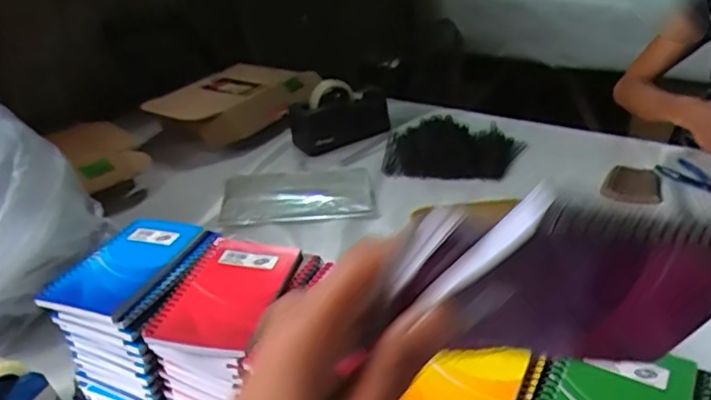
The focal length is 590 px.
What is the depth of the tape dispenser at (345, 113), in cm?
118.4
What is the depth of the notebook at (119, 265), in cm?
51.8
